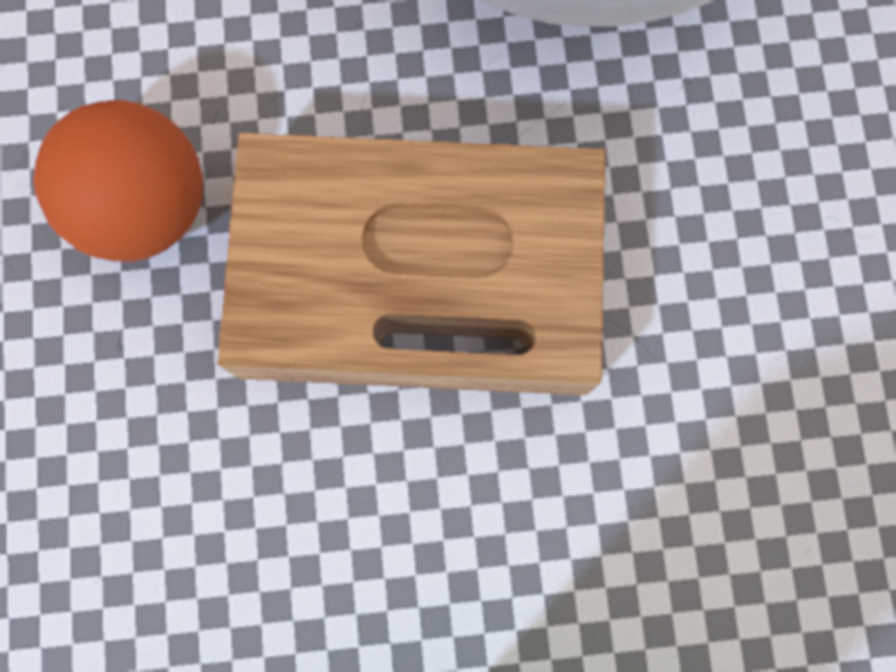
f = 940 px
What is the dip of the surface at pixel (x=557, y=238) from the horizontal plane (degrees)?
0°.
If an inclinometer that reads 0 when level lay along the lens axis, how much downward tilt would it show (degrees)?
79°.
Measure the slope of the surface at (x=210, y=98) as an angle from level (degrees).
0°.
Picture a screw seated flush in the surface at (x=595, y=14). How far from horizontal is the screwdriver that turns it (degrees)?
13°.
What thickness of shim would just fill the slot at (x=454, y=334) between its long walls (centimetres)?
1 centimetre.
